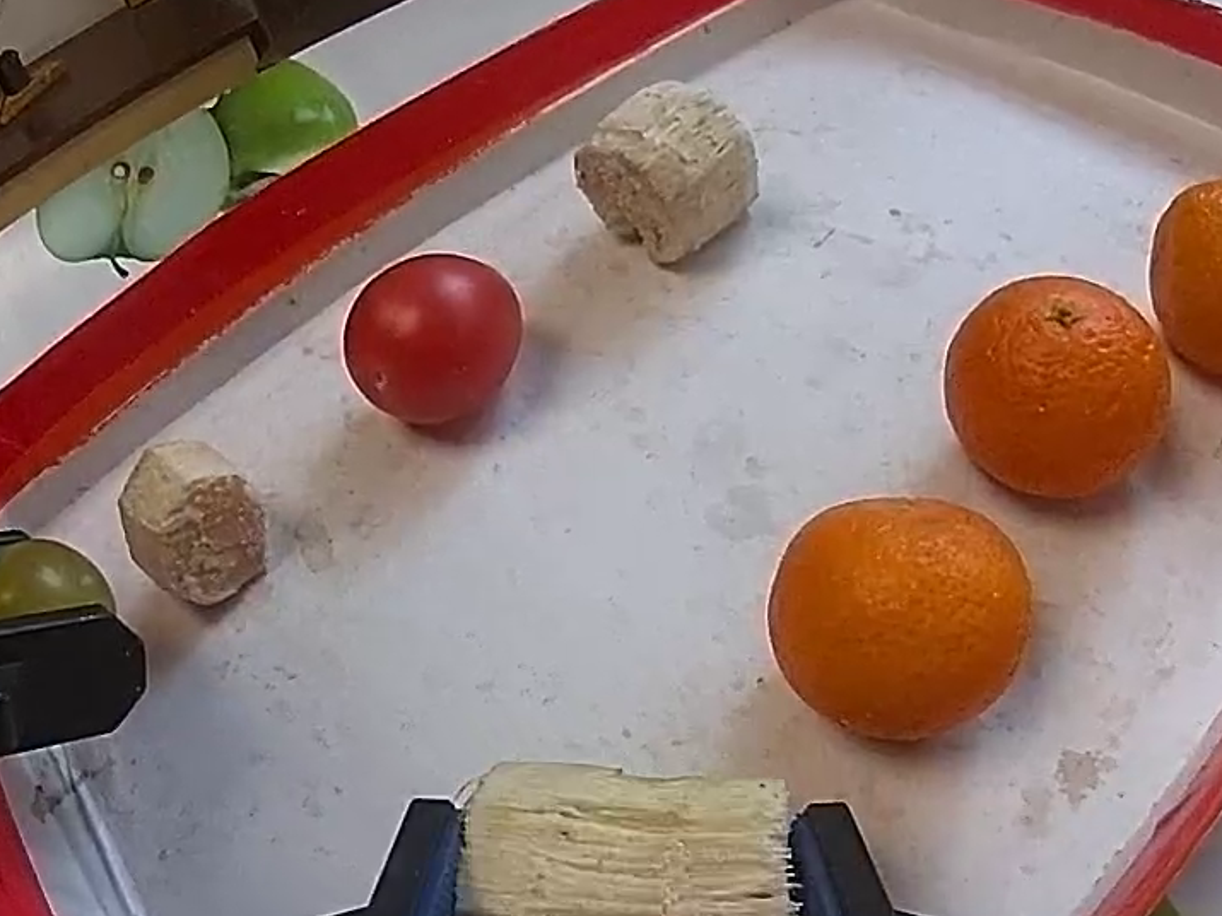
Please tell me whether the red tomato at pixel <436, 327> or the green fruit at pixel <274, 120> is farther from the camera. the green fruit
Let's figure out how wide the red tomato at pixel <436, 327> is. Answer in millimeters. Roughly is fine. about 30 millimetres
